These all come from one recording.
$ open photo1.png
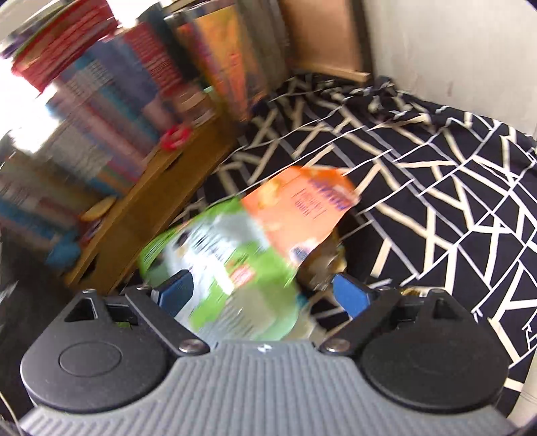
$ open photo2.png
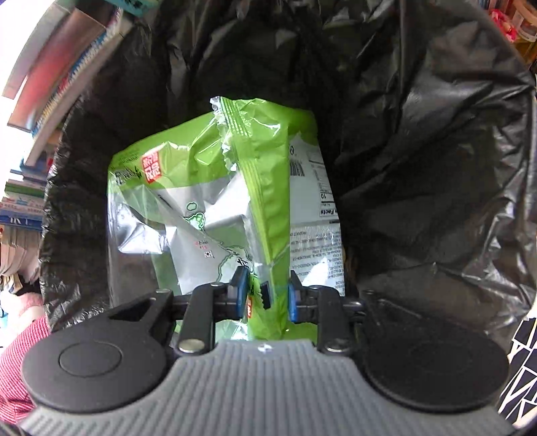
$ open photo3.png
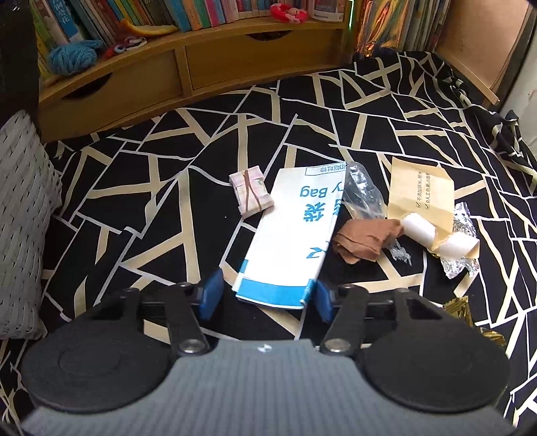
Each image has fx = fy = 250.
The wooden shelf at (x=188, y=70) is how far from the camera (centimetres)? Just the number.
25
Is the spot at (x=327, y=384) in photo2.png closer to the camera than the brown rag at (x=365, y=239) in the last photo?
Yes
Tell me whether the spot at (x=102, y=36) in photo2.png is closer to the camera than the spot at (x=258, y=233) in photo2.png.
No
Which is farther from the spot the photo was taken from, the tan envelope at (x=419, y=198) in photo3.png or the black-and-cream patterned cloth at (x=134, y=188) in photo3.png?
black-and-cream patterned cloth
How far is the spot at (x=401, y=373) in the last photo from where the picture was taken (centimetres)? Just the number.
4
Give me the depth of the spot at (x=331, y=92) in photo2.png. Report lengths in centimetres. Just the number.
14
